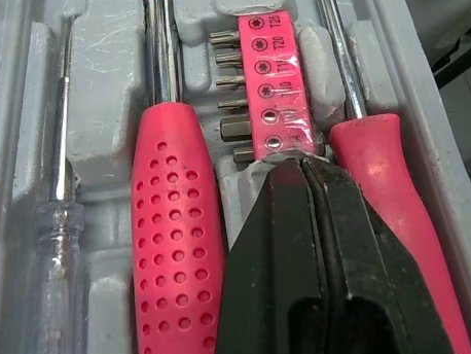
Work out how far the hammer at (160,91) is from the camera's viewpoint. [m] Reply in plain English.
The distance between the lens and the hammer at (160,91) is 0.110m.
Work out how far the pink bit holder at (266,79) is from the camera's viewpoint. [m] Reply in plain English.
The distance between the lens and the pink bit holder at (266,79) is 0.106m.
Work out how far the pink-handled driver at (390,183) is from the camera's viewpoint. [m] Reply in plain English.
The distance between the lens and the pink-handled driver at (390,183) is 0.092m.
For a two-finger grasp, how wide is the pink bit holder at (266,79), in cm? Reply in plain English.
Measured across, the pink bit holder at (266,79) comes to 1.5cm.
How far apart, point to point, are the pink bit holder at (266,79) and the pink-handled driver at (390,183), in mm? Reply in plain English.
distance from the pink bit holder at (266,79) to the pink-handled driver at (390,183) is roughly 40mm
